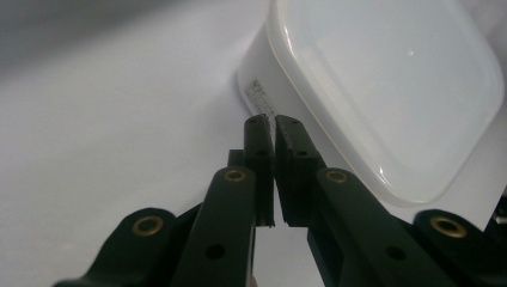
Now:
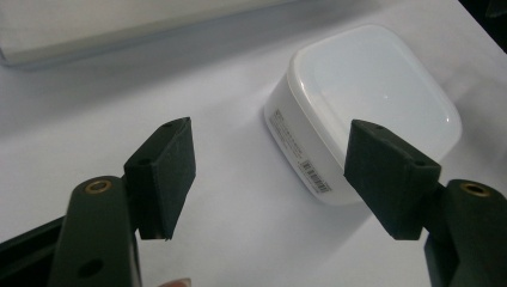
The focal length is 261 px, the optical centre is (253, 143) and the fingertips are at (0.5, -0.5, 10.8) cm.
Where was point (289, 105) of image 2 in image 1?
[271, 72]
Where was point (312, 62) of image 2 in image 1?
[305, 6]
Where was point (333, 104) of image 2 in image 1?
[330, 62]
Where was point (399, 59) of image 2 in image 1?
out of view
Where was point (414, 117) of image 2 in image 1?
[444, 81]
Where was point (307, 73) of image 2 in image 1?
[297, 20]
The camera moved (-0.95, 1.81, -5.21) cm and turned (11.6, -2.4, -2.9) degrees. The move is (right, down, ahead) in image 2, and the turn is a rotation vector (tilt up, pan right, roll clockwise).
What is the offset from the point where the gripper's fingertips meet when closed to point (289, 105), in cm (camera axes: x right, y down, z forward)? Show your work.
Match in image 1: (271, 72)
Lens distortion: small
Corrected for the turn = (271, 72) rotated by (-11.6, 2.4, 2.9) degrees = (283, 128)
Disparity in y = 128 - 105 = 23 px
Pixels from centre = 128 - 143 = -15 px
Depth = (focal length * move down - pixels from centre * move ahead) / disparity = (261 * 1.81 - (-15) * (-5.21)) / 23 = (472.41 - 78.15) / 23 = 394.26 / 23 = 17.1 cm
Right of the camera = (x - centre x) * depth / focal length = (289 - 253) * 17.1 / 261 = 2.4 cm
Down from the camera = (y - centre y) * depth / focal length = (105 - 143) * 17.1 / 261 = -2.5 cm
Offset = (right, down, depth) - fingertips = (2.4, -2.5, 17.1) - (0.5, -0.5, 10.8) = (1.9, -2.0, 6.3) cm
Would closing now pinch that exact spot? no
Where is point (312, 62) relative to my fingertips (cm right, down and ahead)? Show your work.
Match in image 1: (305, 6)
Lens distortion: small
Corrected for the turn = (305, 6) rotated by (-11.6, 2.4, 2.9) degrees = (317, 70)
Disparity in y = 70 - 62 = 8 px, too small to triangulate
Estimated depth: about 16.5 cm
Right of the camera = (x - centre x) * depth / focal length = (312 - 253) * 16.5 / 261 = 3.7 cm
Down from the camera = (y - centre y) * depth / focal length = (62 - 143) * 16.5 / 261 = -5.1 cm
Offset = (right, down, depth) - fingertips = (3.7, -5.1, 16.5) - (0.5, -0.5, 10.8) = (3.2, -4.6, 5.7) cm
Would closing now pinch that exact spot? no
